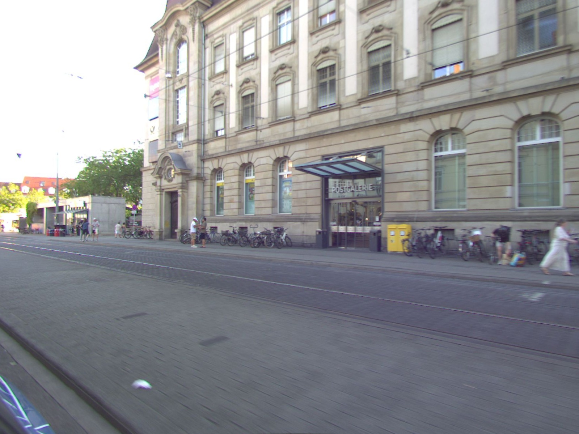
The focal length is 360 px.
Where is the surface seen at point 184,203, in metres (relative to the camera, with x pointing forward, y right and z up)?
(28.41, -8.22, 1.01)

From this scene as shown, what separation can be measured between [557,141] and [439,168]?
179 inches

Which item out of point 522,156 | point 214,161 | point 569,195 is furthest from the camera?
point 214,161

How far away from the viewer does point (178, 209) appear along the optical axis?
30419mm

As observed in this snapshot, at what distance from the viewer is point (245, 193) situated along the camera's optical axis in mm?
25670

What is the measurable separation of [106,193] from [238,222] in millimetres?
35655

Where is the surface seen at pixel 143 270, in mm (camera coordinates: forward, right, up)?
(11764, -4713, -1669)

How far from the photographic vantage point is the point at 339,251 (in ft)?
59.3

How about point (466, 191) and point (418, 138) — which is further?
point (418, 138)

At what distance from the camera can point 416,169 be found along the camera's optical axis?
16655mm

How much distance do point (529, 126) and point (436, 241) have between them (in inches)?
228

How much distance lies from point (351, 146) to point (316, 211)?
4052 mm

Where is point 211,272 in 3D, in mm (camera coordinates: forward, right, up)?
(10962, -2366, -1629)

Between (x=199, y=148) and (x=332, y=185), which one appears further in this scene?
(x=199, y=148)

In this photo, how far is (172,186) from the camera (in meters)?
29.2

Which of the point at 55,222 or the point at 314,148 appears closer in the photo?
the point at 314,148

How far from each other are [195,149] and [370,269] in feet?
68.4

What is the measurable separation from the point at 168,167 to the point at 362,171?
59.0 feet

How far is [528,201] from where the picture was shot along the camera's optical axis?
14.2m

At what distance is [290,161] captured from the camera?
74.5 feet

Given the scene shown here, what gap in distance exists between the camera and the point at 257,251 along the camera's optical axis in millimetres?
19538

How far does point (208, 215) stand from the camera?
90.8ft

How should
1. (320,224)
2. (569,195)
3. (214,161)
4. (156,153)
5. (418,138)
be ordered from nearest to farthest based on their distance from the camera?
(569,195)
(418,138)
(320,224)
(214,161)
(156,153)
